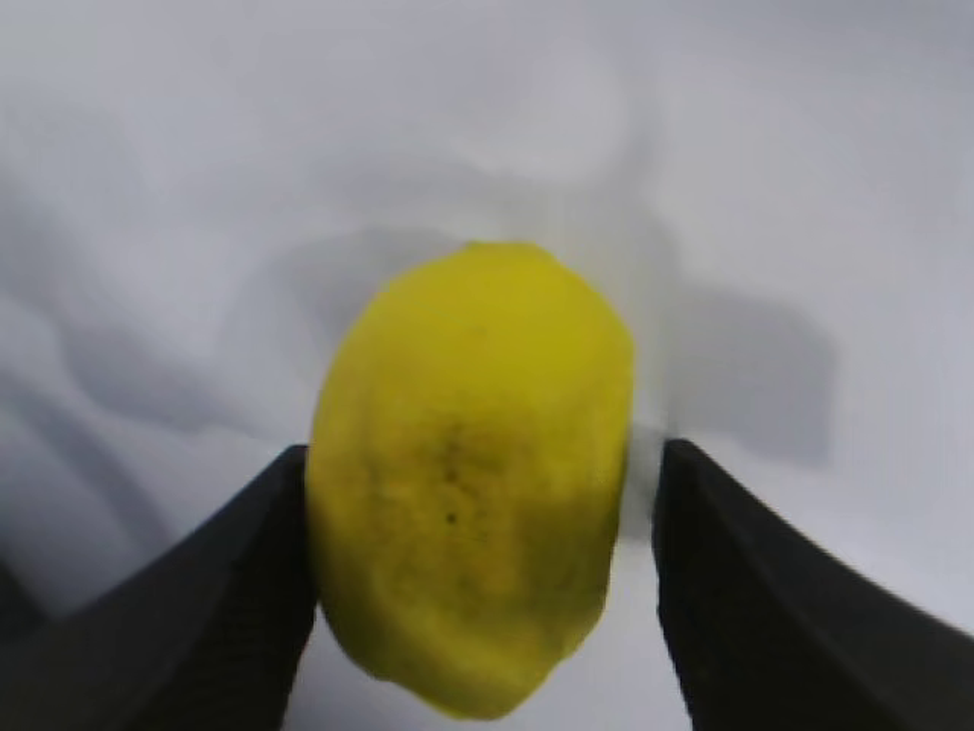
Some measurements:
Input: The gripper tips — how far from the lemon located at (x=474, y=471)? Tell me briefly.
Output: From the end effector fingertips to the lemon located at (x=474, y=471) it is 3.6cm.
